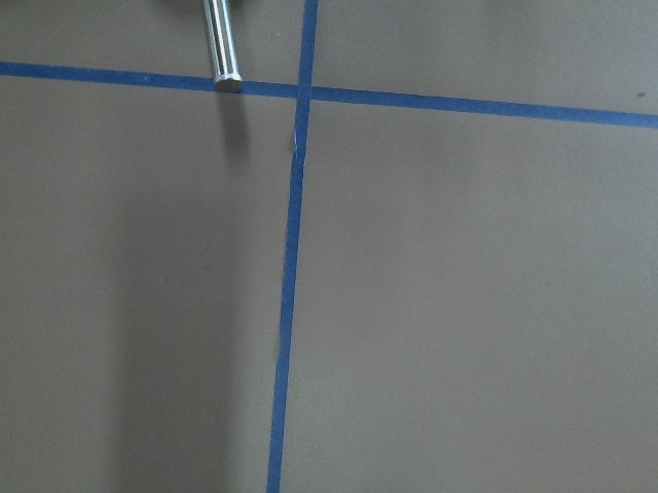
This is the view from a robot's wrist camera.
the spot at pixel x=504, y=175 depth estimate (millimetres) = 364
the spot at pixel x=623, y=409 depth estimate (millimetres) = 369
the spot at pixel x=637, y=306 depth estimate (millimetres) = 368
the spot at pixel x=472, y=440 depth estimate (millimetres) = 366
